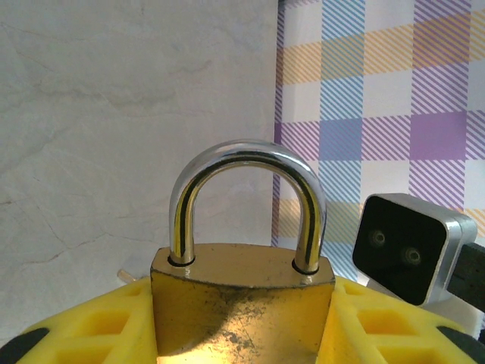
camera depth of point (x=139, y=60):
11.6 in
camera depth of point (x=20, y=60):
8.0 in
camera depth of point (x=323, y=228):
3.1 in
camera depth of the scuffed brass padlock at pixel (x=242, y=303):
2.9 in
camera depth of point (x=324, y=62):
25.6 in
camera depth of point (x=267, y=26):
22.5 in
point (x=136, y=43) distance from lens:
11.5 in
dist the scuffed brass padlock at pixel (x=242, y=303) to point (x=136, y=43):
11.5 in
